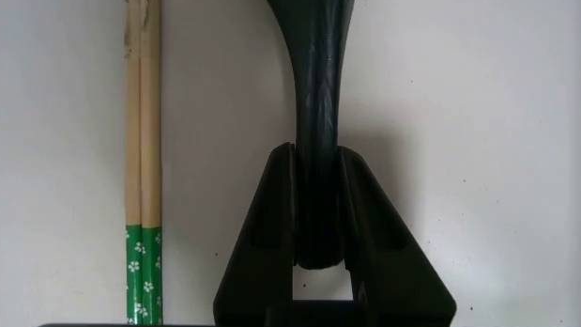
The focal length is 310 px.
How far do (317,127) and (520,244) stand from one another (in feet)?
0.343

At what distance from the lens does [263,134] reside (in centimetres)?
12.1

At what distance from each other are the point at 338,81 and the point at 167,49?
0.218 ft

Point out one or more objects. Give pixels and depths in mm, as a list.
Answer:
- chopsticks (142, 136): 115 mm
- black spoon (313, 89): 105 mm

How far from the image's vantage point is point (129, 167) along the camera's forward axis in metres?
0.116

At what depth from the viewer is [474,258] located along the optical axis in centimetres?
13.0

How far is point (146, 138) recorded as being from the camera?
11.5cm

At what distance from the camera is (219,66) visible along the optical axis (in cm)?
11.8

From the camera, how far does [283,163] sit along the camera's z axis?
0.103 m

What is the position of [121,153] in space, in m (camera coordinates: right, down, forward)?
(-0.067, -0.004, 0.120)

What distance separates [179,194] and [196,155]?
0.053 ft

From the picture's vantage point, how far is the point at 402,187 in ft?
0.415

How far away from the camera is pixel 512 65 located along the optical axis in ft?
0.406

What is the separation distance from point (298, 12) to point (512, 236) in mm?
127

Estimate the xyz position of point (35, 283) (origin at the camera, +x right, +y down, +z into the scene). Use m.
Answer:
(-0.102, 0.048, 0.121)
